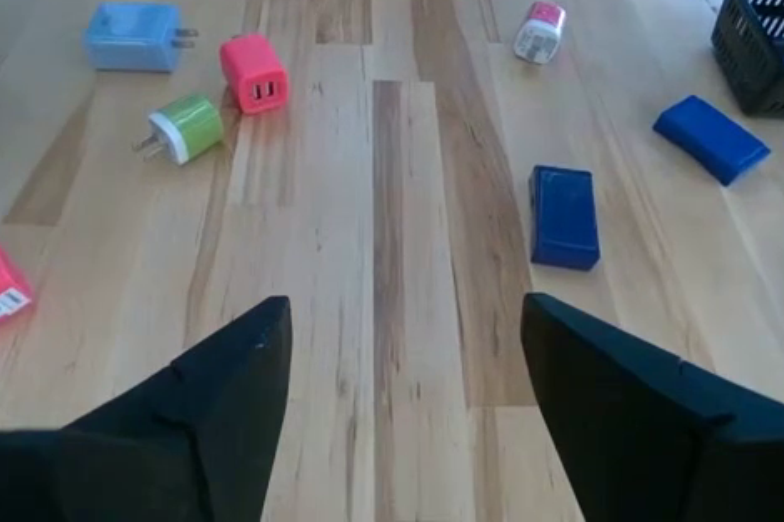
- Does a tool sliding straight from the red charger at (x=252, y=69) to the blue block at (x=694, y=124) move toward the image's right edge? Return JSON.
- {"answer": "yes"}
- Starting at the blue block at (x=694, y=124) in the picture, which direction, left or right, leads horizontally to the red charger? Return JSON.
- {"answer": "left"}
